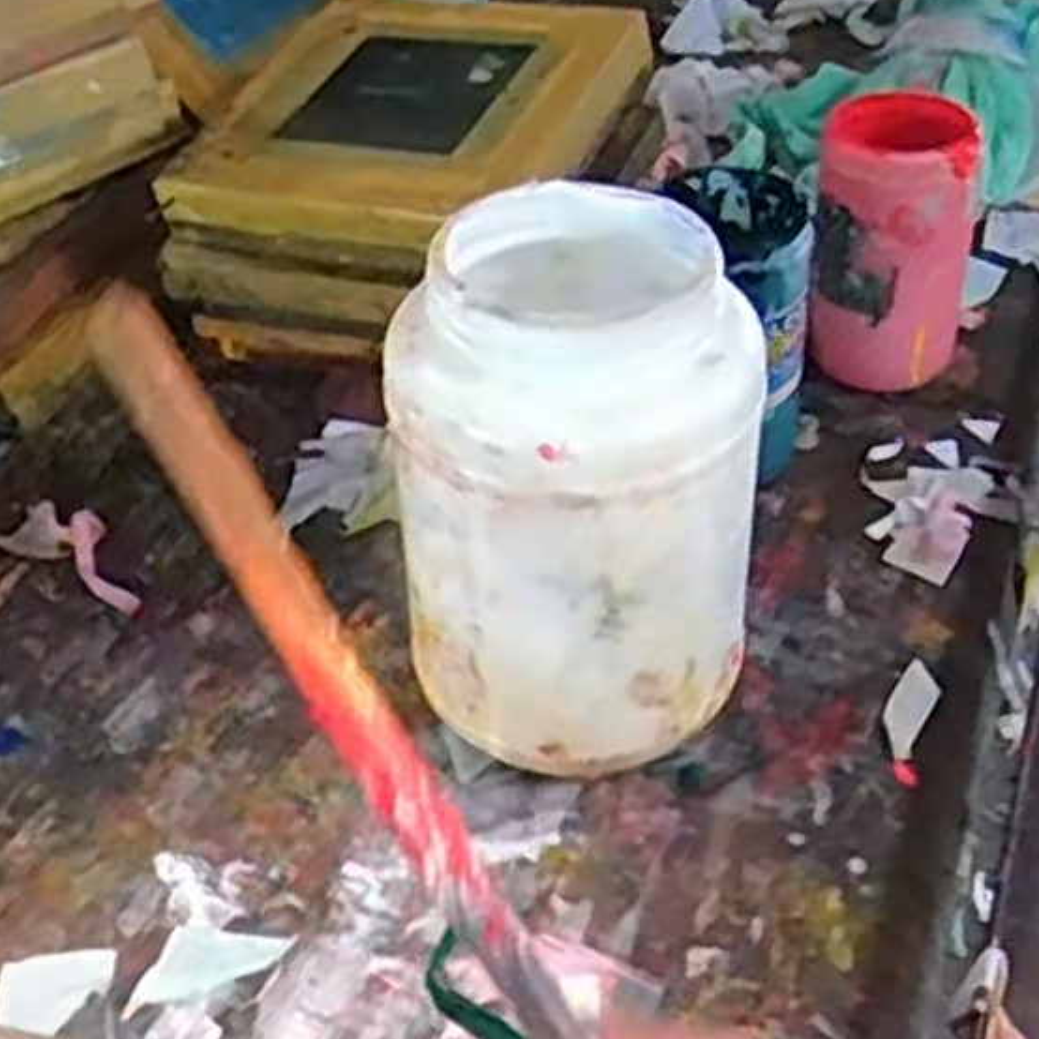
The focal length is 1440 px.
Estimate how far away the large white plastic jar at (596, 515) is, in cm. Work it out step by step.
Edges: (581, 181), (581, 780)
Actual size ~ 26.9 cm
Size in the image = 780 - 181 = 599 px
Depth = focal length * actual size / size in the image = 1440 * 26.9 / 599 = 64.7 cm
